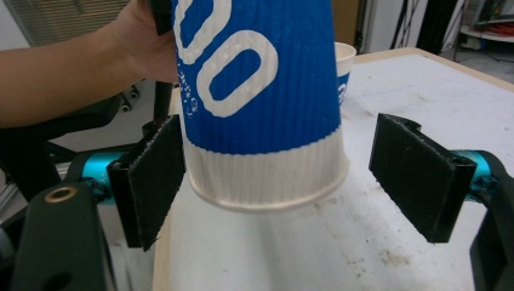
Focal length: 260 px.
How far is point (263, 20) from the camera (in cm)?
8.9
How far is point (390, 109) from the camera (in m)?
0.387
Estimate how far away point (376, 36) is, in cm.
189.4
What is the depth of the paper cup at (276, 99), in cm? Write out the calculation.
Physical span ≈ 5.9 cm
Endpoints: (183, 109), (336, 94)
Span in the image = √((336 − 183)² + (109 − 94)²) = 154 px
Depth = focal length × physical span ÷ span in the image = 260 × 5.9 ÷ 154 = 10.0 cm
